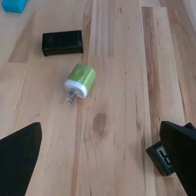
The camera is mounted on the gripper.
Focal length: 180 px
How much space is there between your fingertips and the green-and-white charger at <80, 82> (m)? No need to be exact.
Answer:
0.12
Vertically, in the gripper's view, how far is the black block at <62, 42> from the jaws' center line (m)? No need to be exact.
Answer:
up 0.04
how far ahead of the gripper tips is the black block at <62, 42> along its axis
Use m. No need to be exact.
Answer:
0.18
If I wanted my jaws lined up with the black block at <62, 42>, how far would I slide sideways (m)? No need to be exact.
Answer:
left 0.05
